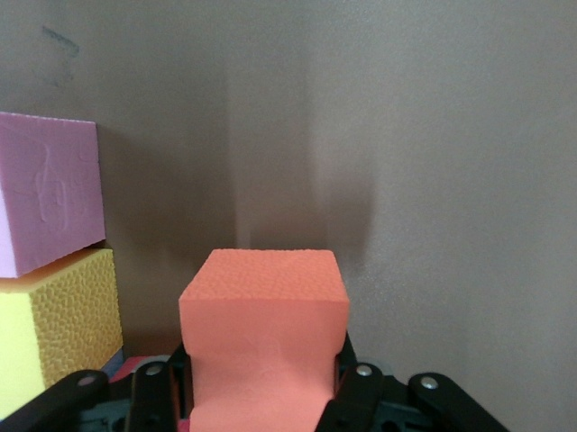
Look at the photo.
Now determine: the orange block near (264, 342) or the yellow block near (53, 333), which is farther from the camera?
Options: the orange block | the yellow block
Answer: the yellow block
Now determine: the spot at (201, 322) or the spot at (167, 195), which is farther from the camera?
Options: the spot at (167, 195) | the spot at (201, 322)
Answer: the spot at (167, 195)
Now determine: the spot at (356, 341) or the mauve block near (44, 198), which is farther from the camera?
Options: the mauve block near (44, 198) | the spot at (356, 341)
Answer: the spot at (356, 341)
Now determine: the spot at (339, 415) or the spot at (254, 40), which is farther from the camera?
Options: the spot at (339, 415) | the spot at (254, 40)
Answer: the spot at (254, 40)
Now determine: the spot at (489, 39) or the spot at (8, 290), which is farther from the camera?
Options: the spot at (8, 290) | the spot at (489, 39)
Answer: the spot at (489, 39)
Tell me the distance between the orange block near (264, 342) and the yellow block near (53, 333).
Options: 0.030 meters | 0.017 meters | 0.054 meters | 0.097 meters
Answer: 0.097 meters
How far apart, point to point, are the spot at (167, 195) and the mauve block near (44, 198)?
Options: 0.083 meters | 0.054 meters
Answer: 0.054 meters
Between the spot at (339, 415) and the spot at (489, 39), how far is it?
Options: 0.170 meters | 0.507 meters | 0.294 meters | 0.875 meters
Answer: 0.170 meters
